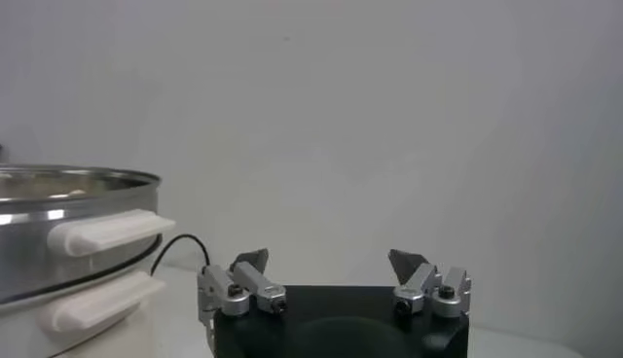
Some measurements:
**how far away is point column 396, row 107 from the camera in this shot**
20.9in

**Point column 88, row 312 to point column 604, row 252, how far?**
25.1in

**Which one is more in the foreground, point column 604, row 252 or point column 88, row 312?**
Point column 88, row 312

**Is point column 48, row 261 or point column 567, row 181 the nearer one?**
Point column 48, row 261

**Please give distance of point column 126, row 240 from point column 48, row 261.**
2.0in

